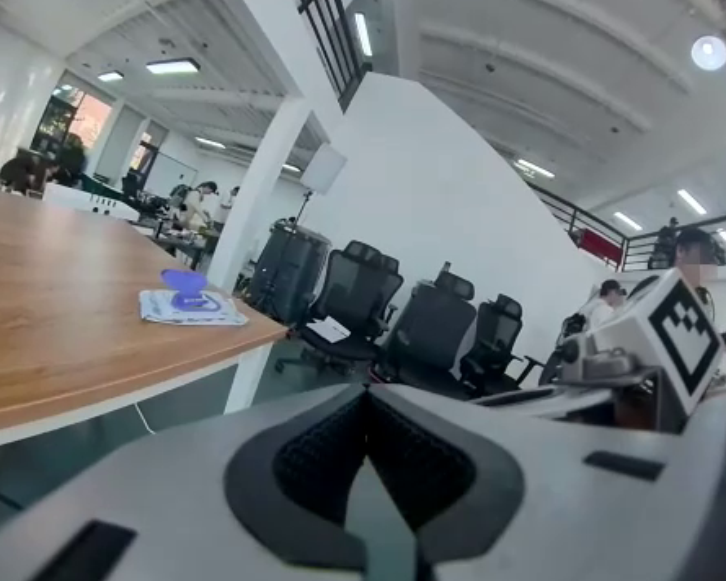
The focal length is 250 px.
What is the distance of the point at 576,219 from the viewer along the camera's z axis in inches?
163.30

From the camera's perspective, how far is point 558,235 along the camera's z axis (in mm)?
2725

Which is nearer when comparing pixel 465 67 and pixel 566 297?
pixel 566 297

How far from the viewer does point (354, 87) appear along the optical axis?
305.3 cm

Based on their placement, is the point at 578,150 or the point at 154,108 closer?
the point at 154,108

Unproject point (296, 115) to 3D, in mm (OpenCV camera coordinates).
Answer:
(-730, -1869, 2205)

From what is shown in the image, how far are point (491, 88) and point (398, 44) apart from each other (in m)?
2.471

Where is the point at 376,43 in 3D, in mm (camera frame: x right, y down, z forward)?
(278, -5270, 3763)

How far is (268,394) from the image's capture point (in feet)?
5.148

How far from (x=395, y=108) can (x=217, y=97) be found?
294.4cm

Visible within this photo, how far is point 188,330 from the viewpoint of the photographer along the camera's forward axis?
43.6 centimetres

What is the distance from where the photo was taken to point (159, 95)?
312.3 centimetres

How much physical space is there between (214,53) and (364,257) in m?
3.207

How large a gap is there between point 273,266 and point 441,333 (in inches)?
67.19

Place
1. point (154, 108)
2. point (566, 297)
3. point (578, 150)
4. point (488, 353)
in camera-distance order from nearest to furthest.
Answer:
point (488, 353)
point (566, 297)
point (154, 108)
point (578, 150)

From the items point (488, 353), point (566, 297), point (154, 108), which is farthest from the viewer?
point (154, 108)

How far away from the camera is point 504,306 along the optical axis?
2173 millimetres

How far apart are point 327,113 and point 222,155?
12.561ft

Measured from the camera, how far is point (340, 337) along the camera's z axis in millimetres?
1790

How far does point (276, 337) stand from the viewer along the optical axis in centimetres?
64.3

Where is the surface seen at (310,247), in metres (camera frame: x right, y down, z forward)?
(-0.529, -0.433, 2.432)

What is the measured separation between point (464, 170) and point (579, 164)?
541.7 cm

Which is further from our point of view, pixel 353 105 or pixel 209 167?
pixel 209 167
